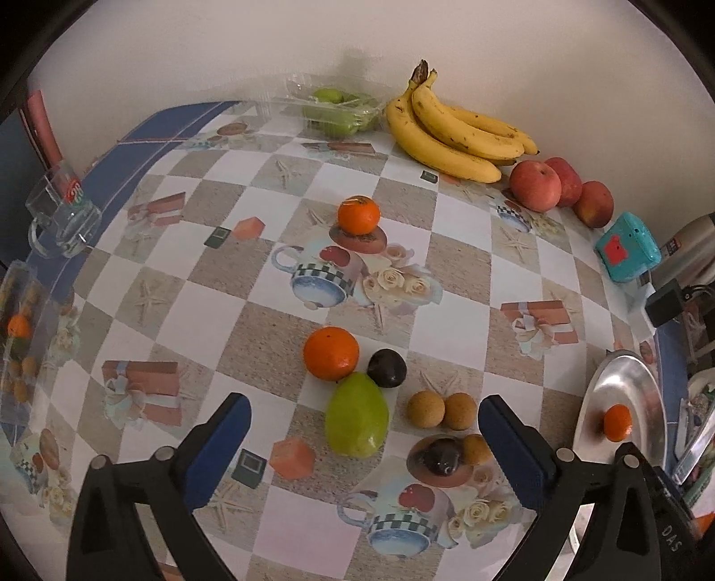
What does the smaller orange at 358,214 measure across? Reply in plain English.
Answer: Close to 0.038 metres.
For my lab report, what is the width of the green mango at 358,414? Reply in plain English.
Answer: Best guess: 0.037 metres.
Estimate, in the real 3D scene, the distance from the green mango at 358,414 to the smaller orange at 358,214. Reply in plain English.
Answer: Estimated: 0.160 metres.
